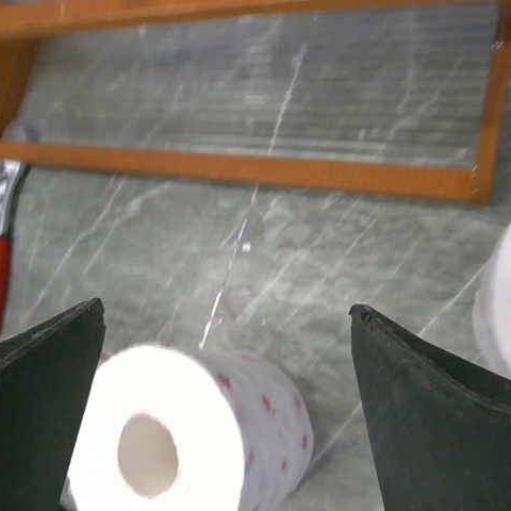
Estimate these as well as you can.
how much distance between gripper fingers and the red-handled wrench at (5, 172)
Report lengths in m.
Approximately 0.427 metres.
